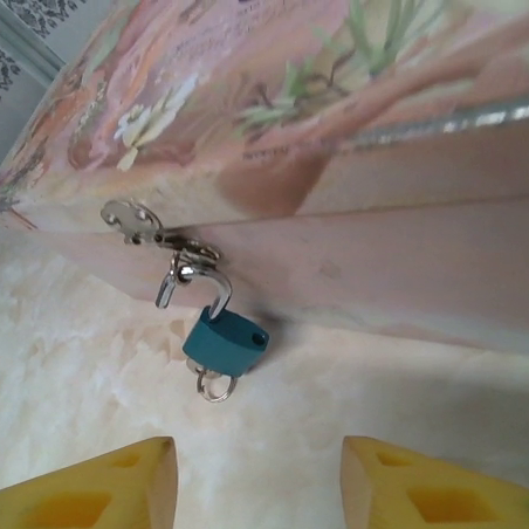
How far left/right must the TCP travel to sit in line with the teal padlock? Left 0.010 m
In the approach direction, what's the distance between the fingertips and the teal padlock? 0.060 m
